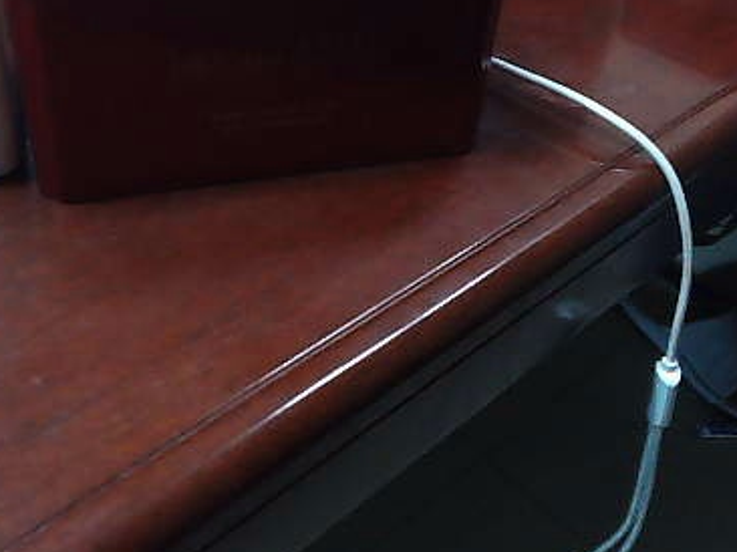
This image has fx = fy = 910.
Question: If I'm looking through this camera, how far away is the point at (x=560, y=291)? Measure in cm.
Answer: Somewhere near 32.7 cm.

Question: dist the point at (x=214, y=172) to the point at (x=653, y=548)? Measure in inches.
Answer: About 34.9 in.

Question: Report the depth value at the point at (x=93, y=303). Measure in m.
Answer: Roughly 0.268 m from the viewpoint.

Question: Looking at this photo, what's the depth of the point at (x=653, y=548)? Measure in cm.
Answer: Somewhere near 104.5 cm.

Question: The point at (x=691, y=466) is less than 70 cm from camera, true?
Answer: no

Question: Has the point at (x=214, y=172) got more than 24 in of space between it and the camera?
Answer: no

